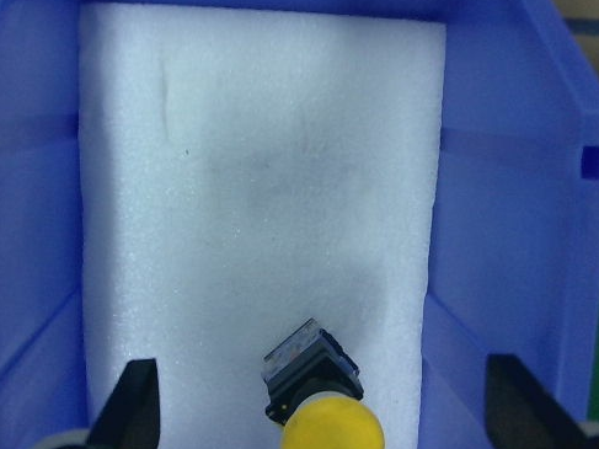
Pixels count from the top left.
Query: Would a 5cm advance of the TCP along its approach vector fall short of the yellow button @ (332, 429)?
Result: No.
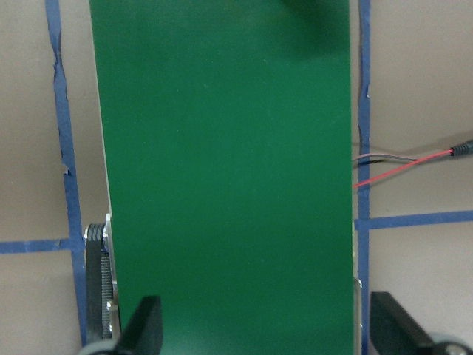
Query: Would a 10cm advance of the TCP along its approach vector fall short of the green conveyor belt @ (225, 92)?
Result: No.
